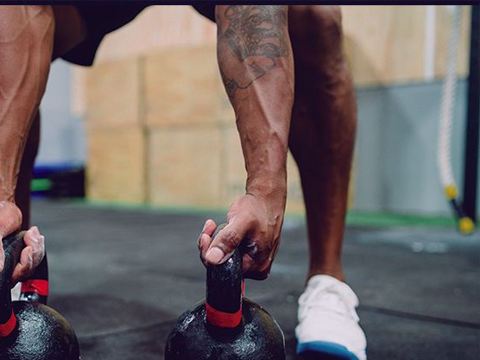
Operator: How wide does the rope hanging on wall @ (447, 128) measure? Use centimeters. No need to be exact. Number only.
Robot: 3
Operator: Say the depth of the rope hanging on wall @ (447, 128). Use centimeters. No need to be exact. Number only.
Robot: 287
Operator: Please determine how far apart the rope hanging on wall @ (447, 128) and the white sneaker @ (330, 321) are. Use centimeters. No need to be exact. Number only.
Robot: 141
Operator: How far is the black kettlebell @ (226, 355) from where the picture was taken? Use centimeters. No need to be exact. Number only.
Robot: 138
